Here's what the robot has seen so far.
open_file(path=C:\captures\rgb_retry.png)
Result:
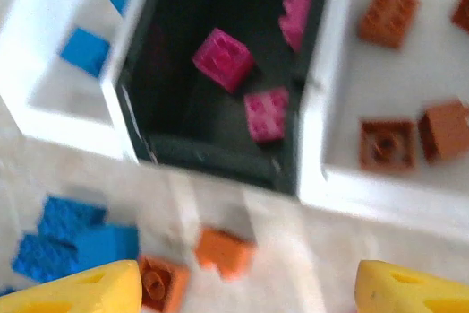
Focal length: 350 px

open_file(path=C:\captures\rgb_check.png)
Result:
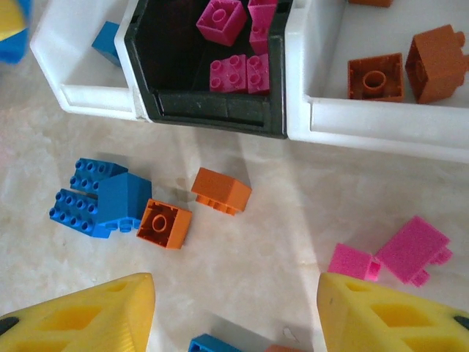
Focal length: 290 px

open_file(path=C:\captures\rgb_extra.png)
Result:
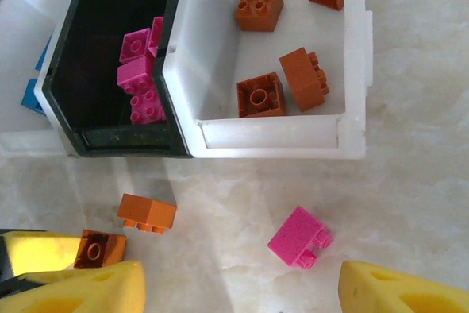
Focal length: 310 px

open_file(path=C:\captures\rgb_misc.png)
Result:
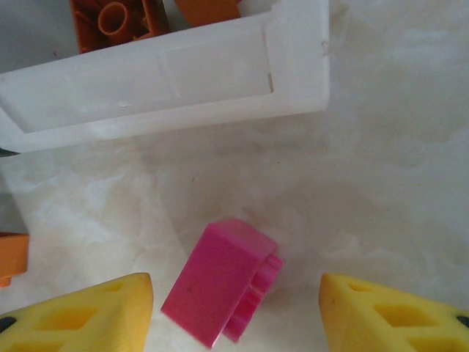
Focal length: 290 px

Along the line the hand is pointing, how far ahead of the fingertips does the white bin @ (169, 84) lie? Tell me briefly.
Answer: Around 2.0 centimeters to go.
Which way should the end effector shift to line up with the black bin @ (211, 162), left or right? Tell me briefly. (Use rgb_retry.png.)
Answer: For the black bin @ (211, 162), it's left.
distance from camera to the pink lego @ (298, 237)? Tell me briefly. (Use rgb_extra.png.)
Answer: Around 18.3 centimeters.
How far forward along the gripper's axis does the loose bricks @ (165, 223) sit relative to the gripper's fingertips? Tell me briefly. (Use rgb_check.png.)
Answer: 11.5 centimeters or so.
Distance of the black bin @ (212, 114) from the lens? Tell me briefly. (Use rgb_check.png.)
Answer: That's 21.3 centimeters.
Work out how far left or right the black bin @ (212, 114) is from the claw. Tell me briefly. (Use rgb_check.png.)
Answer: 1.6 centimeters to the left or so.
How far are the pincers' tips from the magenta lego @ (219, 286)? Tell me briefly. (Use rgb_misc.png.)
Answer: Approximately 1.2 centimeters.
